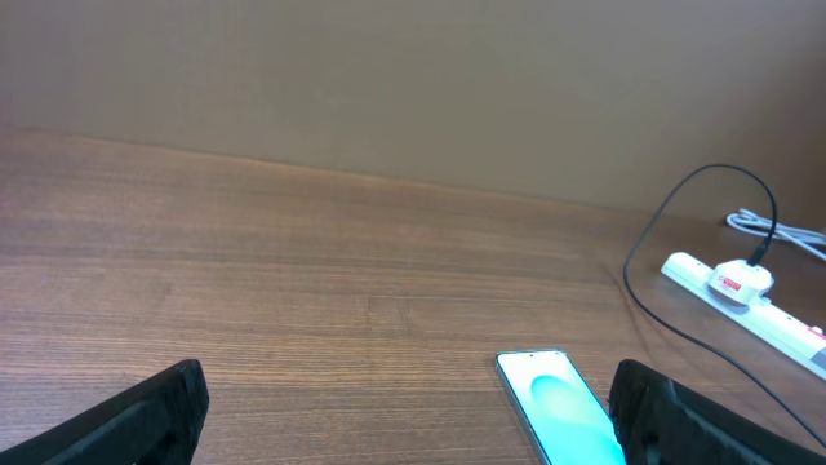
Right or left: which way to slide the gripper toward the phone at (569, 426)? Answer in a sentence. For alignment with the phone at (569, 426), the direction of travel is right.
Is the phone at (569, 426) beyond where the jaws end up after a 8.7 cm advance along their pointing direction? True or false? True
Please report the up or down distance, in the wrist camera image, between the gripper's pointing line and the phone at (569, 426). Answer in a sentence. According to the wrist camera, the phone at (569, 426) sits relative to the claw's center line at 18.3 cm down.
